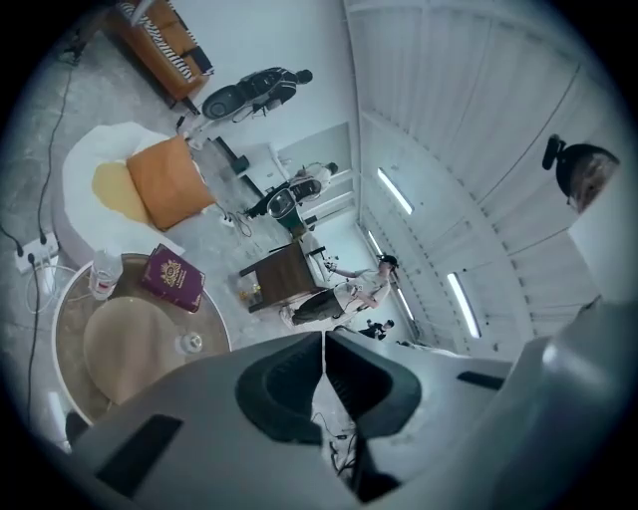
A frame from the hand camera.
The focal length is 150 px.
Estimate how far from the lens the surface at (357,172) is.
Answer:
14.0 feet
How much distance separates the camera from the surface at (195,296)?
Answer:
1.5 feet
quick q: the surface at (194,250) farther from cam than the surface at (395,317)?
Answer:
no
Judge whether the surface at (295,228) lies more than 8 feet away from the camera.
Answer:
yes
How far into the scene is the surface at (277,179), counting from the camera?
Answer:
9.7 feet
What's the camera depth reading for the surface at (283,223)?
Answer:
13.6 feet
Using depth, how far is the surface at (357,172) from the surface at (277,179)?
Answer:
8.6 feet
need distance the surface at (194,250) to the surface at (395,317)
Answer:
18.9 feet
